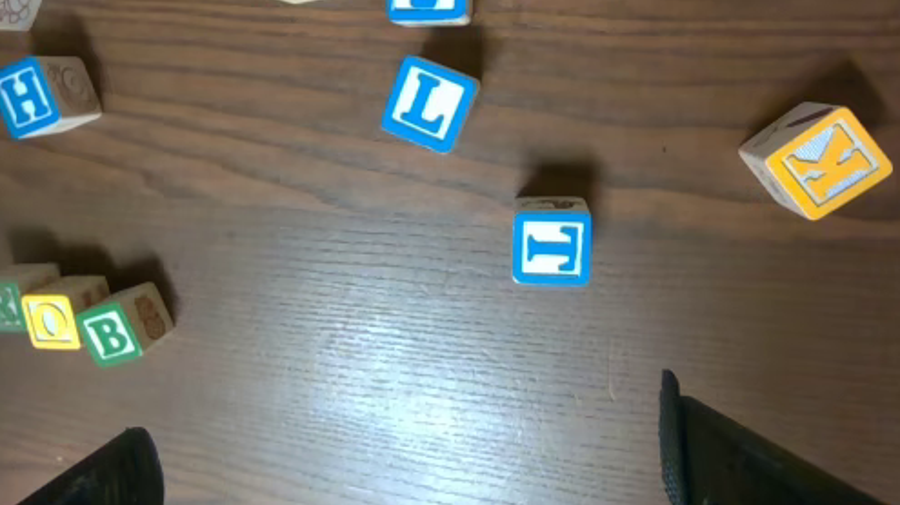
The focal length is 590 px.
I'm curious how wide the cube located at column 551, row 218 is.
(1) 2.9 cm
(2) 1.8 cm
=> (1) 2.9 cm
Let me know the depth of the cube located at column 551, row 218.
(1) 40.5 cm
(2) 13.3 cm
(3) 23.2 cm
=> (3) 23.2 cm
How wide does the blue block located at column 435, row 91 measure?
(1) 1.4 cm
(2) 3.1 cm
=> (2) 3.1 cm
